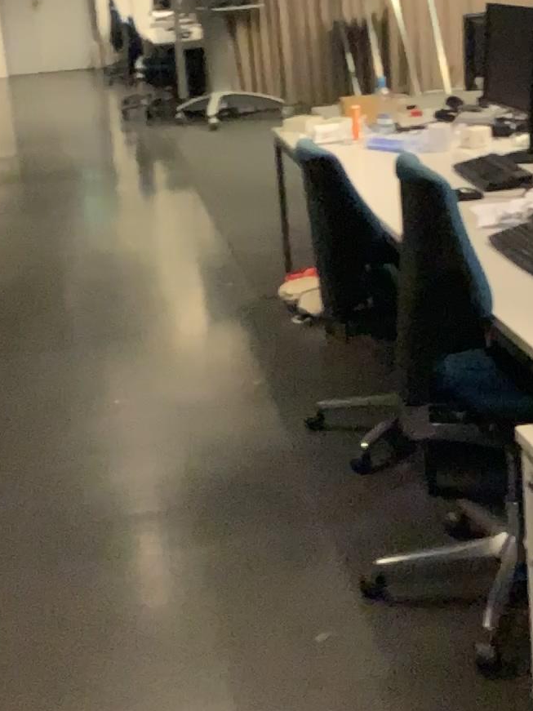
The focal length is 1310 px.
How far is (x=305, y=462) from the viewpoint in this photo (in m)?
4.00

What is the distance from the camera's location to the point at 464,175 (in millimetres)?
4190

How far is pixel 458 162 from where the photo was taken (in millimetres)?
4415

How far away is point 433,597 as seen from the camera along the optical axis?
120 inches

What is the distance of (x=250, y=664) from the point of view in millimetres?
2924

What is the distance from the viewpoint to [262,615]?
3.13m
